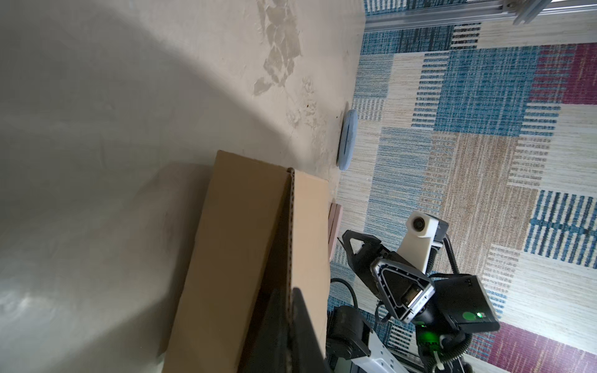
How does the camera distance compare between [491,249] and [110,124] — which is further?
[491,249]

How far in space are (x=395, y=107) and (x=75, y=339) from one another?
78.6cm

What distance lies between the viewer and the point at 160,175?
125 mm

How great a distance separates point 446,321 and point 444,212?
0.403 m

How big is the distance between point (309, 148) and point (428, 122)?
0.496 m

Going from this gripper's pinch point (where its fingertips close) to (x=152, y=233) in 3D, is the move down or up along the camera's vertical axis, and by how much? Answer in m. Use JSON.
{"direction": "up", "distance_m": 0.020}

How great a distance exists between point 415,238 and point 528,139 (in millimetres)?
524

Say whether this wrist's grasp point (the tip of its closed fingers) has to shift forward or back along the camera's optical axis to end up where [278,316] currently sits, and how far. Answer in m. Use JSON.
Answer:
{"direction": "back", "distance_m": 0.020}

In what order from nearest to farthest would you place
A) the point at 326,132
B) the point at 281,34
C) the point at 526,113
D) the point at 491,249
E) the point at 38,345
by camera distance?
the point at 38,345, the point at 281,34, the point at 326,132, the point at 526,113, the point at 491,249

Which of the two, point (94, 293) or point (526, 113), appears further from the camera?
point (526, 113)

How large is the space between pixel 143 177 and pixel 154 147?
0.056 feet

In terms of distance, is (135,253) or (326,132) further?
(326,132)

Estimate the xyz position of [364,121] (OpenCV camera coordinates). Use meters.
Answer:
(0.268, -0.188, 0.714)

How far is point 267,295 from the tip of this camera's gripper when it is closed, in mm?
34

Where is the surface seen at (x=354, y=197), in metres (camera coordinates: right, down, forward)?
(0.243, 0.057, 0.745)

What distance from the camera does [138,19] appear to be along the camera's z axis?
10.2 cm

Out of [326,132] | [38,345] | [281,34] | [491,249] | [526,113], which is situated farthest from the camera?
[491,249]

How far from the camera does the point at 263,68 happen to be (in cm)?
20.2

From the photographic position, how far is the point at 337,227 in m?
0.640

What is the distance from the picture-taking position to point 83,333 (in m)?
0.103

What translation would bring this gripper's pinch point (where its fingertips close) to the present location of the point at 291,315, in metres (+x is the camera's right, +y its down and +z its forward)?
(0.002, -0.005, -0.019)

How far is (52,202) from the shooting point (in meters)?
0.085

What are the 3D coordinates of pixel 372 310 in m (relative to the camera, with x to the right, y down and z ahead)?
(0.297, 0.422, 0.719)

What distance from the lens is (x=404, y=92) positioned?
66.0cm

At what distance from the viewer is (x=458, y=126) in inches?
23.88

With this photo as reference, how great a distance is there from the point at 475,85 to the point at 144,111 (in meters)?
0.798

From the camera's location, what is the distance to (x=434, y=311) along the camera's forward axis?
0.328 meters
